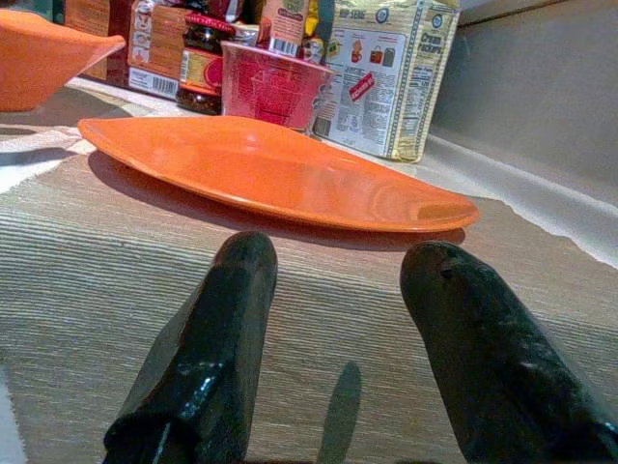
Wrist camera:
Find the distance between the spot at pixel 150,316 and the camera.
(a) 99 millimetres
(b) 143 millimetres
(b) 143 millimetres
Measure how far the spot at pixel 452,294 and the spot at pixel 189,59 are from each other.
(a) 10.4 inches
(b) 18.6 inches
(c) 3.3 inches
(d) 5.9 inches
(b) 18.6 inches
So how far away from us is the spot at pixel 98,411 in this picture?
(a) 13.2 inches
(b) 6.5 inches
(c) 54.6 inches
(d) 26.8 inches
(b) 6.5 inches
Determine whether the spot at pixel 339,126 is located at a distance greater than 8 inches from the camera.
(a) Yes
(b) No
(a) Yes
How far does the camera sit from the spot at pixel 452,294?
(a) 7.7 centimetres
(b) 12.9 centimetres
(a) 7.7 centimetres
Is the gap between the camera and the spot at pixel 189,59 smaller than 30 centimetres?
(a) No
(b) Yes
(a) No
